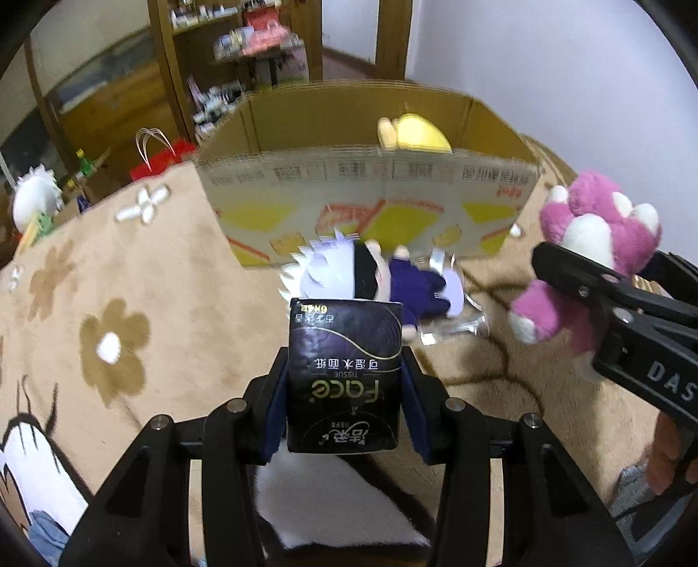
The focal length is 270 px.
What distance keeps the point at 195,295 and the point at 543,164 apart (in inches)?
22.89

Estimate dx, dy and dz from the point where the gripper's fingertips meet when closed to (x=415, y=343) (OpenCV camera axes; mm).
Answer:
(55, 11, 71)

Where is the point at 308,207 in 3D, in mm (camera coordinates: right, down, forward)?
(-25, -53, 178)

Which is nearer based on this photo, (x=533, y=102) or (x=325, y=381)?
(x=325, y=381)

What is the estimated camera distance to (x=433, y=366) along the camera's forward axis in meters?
0.191

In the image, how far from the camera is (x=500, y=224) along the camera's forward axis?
0.200 m

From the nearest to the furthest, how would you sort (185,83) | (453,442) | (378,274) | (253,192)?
1. (453,442)
2. (253,192)
3. (378,274)
4. (185,83)

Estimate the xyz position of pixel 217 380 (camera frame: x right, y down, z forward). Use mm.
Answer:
(-98, 73, 181)

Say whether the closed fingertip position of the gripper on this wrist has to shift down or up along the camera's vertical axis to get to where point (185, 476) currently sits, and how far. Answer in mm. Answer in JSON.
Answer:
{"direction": "down", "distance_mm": 24}

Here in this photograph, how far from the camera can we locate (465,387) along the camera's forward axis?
0.596ft

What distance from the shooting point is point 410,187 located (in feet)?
0.545

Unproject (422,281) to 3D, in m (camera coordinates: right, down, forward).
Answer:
(0.056, -0.003, 0.191)

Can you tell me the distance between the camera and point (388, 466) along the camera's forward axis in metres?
0.153

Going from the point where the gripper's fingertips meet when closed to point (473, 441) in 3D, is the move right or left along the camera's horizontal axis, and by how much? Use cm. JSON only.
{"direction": "right", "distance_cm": 3.5}

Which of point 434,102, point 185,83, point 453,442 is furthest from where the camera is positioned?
point 185,83

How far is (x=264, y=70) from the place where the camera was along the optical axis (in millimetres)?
1008

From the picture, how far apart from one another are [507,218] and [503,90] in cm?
144.9

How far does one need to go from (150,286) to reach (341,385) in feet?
0.785

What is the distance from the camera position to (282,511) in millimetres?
133

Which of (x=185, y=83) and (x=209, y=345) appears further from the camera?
(x=185, y=83)

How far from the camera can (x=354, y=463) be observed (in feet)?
0.506

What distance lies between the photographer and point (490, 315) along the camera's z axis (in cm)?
21.0

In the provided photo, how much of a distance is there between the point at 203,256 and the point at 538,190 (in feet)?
1.443

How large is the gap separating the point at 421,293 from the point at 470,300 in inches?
2.42

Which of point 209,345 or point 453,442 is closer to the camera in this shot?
point 453,442

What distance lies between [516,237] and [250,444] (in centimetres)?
30.6

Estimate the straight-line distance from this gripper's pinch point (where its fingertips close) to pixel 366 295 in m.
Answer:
0.053
